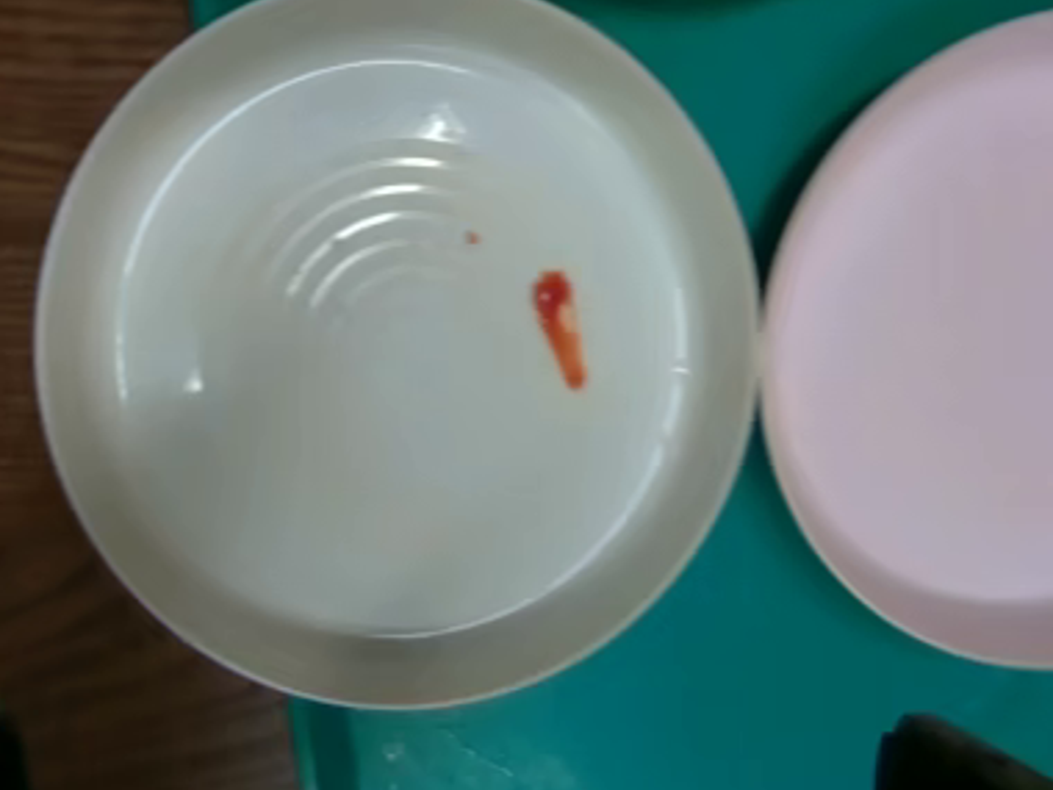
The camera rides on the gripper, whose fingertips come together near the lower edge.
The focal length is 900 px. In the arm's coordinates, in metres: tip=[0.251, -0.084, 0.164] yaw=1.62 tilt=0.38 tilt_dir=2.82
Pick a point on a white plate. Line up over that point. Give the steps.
White plate: at (394, 350)
Spot straight below the gripper: (367, 497)
Error right in the picture: about 0.008 m
Error up in the picture: about 0.041 m
Picture right, in the arm's axes = (cos(yaw), sin(yaw)) = (cos(1.62), sin(1.62)) = (-0.049, 0.999)
Picture up, in the arm's axes = (-sin(yaw), cos(yaw)) = (-0.999, -0.049)
Move = error right * picture right + error up * picture up = 0.008 * (-0.049, 0.999) + 0.041 * (-0.999, -0.049) = (-0.041, 0.006) m
Target = tip + move = (0.251, -0.084) + (-0.041, 0.006) = (0.210, -0.078) m
Distance to move = sqrt((-0.041)^2 + 0.006^2) = 0.041 m
Lined up before the move (within 0.02 m)? 0.041 >= 0.02, so no
